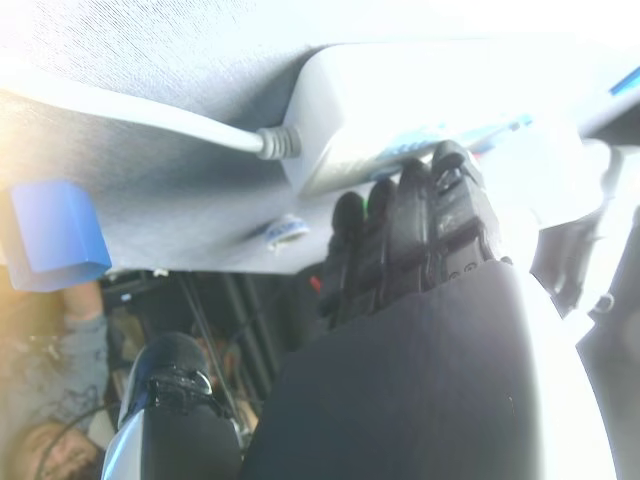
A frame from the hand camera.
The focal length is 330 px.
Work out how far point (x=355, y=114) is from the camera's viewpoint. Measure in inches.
Somewhere near 4.2 inches.
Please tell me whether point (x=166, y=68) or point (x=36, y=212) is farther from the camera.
Point (x=36, y=212).
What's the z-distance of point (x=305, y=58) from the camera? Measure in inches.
Close to 4.4 inches.
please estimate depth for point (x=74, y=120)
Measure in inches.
Maybe 3.9 inches.
